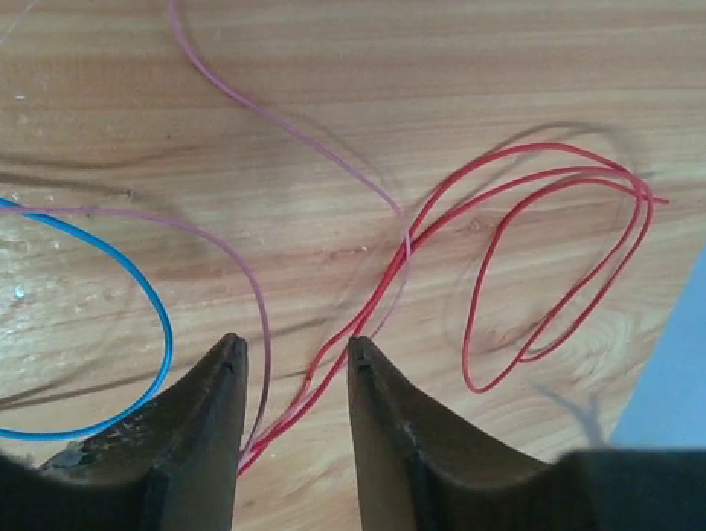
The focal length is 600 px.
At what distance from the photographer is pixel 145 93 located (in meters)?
0.128

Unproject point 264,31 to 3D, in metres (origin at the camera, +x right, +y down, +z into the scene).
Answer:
(-0.020, -0.053, 0.134)

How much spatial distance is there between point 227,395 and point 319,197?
0.066 m

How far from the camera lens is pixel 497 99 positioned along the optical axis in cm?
18.1

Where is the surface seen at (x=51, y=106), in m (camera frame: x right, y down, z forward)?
(-0.063, -0.033, 0.119)

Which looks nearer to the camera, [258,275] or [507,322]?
[258,275]

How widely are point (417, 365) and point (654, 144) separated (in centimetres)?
12.2

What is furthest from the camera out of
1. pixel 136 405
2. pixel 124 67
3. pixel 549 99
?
pixel 549 99

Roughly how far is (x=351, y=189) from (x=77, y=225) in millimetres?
74

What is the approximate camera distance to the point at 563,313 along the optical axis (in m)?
0.261

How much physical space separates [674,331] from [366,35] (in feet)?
1.095

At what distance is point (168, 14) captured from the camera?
4.80 inches

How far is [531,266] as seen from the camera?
23.2cm

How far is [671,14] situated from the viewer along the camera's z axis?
7.88 inches

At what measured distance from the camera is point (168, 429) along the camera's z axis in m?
0.084

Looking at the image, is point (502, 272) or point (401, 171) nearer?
point (401, 171)

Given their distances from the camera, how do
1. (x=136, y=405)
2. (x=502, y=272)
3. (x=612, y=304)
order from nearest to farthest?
(x=136, y=405) → (x=502, y=272) → (x=612, y=304)

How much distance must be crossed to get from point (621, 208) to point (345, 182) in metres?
0.131

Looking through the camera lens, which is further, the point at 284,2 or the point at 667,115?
the point at 667,115

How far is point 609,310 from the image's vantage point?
0.279 metres

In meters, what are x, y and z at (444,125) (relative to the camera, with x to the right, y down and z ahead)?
(0.026, -0.041, 0.176)

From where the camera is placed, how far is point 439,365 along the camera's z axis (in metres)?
0.236
